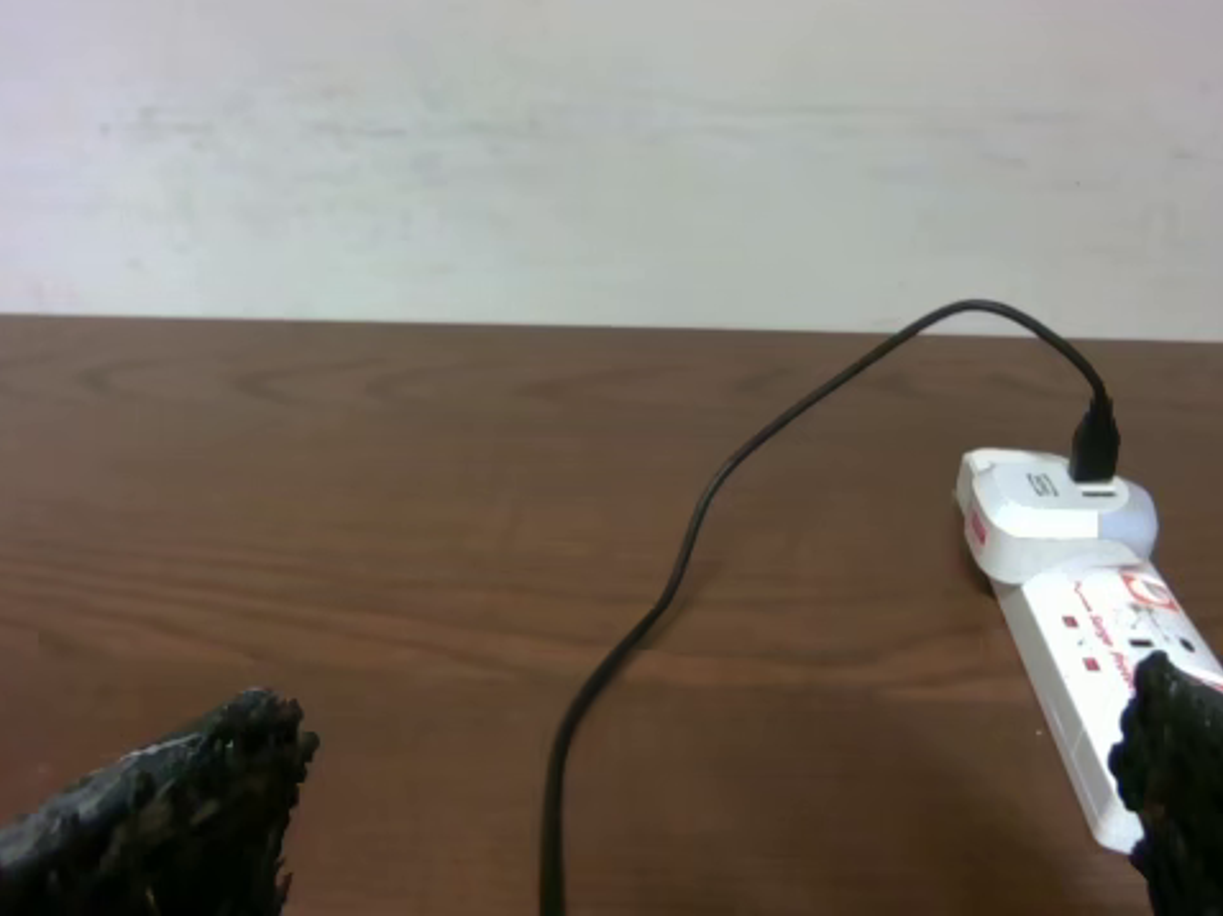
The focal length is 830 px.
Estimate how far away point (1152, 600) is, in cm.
32.3
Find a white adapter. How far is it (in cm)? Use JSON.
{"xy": [1060, 533], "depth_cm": 32.5}
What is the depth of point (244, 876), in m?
0.084
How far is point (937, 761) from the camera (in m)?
0.291
